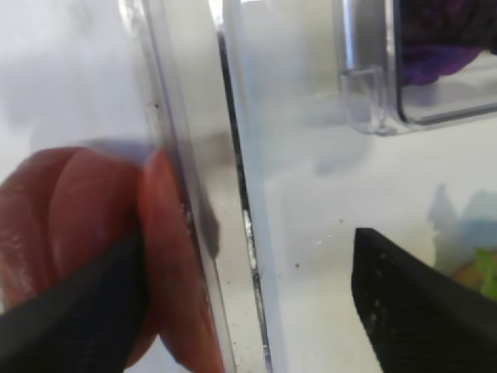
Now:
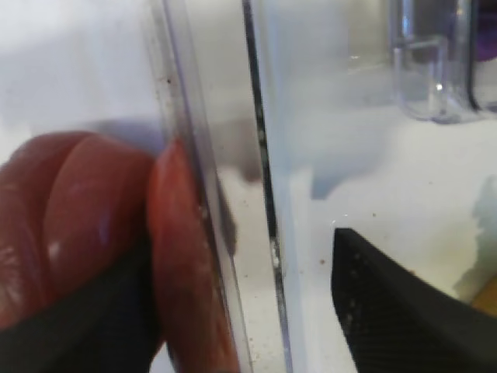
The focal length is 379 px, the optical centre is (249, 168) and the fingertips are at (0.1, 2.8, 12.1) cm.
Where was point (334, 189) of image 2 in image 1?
[304, 196]
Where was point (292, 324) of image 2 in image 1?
[270, 324]
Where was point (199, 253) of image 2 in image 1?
[185, 243]
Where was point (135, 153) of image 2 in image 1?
[125, 163]
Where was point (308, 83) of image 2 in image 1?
[278, 105]
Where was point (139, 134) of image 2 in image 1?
[128, 149]
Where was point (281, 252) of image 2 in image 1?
[258, 255]
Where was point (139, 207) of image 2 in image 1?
[130, 208]
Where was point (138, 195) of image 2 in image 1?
[129, 198]
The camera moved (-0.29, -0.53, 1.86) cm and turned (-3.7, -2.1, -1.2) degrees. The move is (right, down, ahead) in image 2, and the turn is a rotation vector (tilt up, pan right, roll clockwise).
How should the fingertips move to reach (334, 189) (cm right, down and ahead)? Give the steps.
Same point in image 1: (304, 196)
Lens distortion: small
Without the rotation = (304, 196) rotated by (3.7, 2.1, 1.2) degrees = (318, 173)
Shift in x = 318 - 334 = -16 px
Pixels from centre = 318 - 249 = 69 px
Depth = (focal length * move right - pixels from centre * move ahead) / shift = (379 * (-0.29) - 69 * 1.86) / (-16) = (-109.91 - 128.34) / (-16) = -238.25 / (-16) = 14.9 cm
Right of the camera = (x - centre x) * depth / focal length = (334 - 249) * 14.9 / 379 = 3.3 cm
Down from the camera = (y - centre y) * depth / focal length = (189 - 168) * 14.9 / 379 = 0.8 cm
Offset = (right, down, depth) - fingertips = (3.3, 0.8, 14.9) - (0.1, 2.8, 12.1) = (3.2, -2.0, 2.8) cm
Between the fingers? no
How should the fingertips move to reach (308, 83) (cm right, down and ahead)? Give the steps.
Same point in image 1: (278, 105)
Lens distortion: small
Without the rotation = (278, 105) rotated by (3.7, 2.1, 1.2) degrees = (294, 80)
Shift in x = 294 - 308 = -14 px
Pixels from centre = 294 - 249 = 45 px
Depth = (focal length * move right - pixels from centre * move ahead) / shift = (379 * (-0.29) - 45 * 1.86) / (-14) = (-109.91 - 83.7) / (-14) = -193.61 / (-14) = 13.8 cm
Right of the camera = (x - centre x) * depth / focal length = (308 - 249) * 13.8 / 379 = 2.1 cm
Down from the camera = (y - centre y) * depth / focal length = (83 - 168) * 13.8 / 379 = -3.1 cm
Offset = (right, down, depth) - fingertips = (2.1, -3.1, 13.8) - (0.1, 2.8, 12.1) = (2.0, -5.9, 1.7) cm
Between the fingers? no
